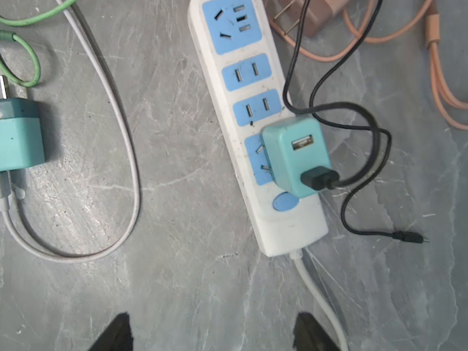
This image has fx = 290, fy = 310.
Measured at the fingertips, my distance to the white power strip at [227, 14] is 17.9 cm.
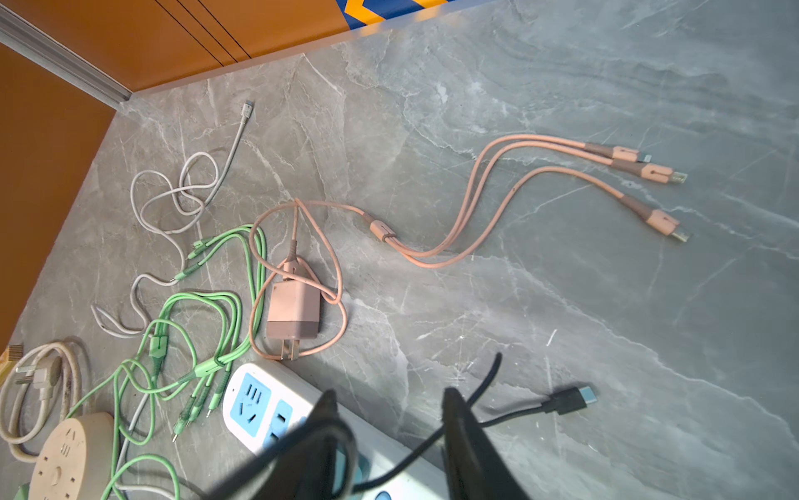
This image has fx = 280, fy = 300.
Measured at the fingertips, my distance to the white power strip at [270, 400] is 16.8 cm.
